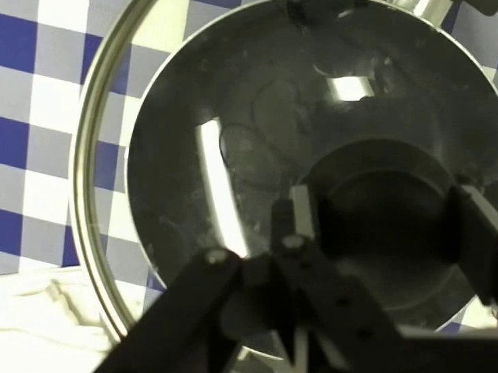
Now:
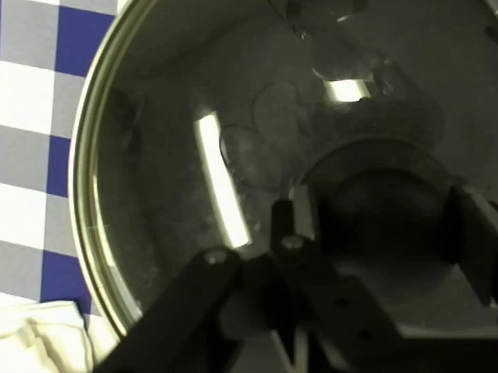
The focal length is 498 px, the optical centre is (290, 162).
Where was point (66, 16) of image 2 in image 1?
[91, 42]
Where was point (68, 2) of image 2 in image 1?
[93, 31]
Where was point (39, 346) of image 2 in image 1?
[63, 301]
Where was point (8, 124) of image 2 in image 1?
[40, 124]
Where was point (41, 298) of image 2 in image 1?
[62, 263]
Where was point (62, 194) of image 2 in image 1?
hidden
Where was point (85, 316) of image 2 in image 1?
hidden
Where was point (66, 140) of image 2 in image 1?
hidden
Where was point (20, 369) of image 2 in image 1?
[47, 318]
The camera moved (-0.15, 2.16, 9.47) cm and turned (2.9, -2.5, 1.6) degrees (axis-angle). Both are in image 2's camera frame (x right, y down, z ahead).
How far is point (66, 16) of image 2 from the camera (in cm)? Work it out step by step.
Same point in image 1: (91, 42)
Lens distortion: small
Corrected for the turn = (91, 42) rotated by (-2.9, 2.5, -1.6) degrees = (115, 75)
Shift in y = 75 − 16 = 59 px
Pixels from centre = 75 − 162 = -87 px
Depth = (focal length × move down − pixels from centre × move ahead) ÷ shift = (498 × 2.16 − (-87) × 9.47) ÷ 59 = (1075.68 − (-823.89)) ÷ 59 = 1899.57 ÷ 59 = 32.2 cm
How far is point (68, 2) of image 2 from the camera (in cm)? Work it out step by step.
Same point in image 1: (93, 31)
Lens distortion: small
Corrected for the turn = (93, 31) rotated by (-2.9, 2.5, -1.6) degrees = (117, 65)
Shift in y = 65 − 2 = 63 px
Pixels from centre = 65 − 162 = -97 px
Depth = (focal length × move down − pixels from centre × move ahead) ÷ shift = (498 × 2.16 − (-97) × 9.47) ÷ 63 = (1075.68 − (-918.59)) ÷ 63 = 1994.27 ÷ 63 = 31.7 cm
